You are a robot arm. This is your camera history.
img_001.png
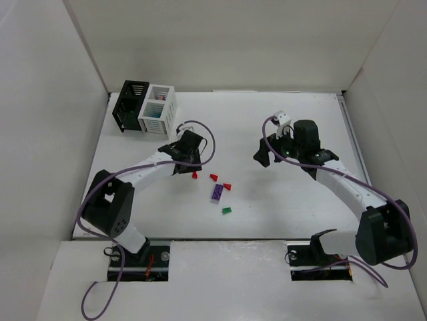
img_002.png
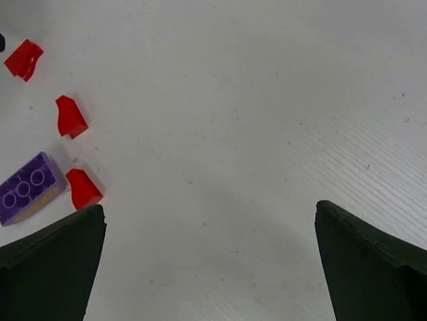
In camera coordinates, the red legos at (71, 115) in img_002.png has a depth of 31.3cm.
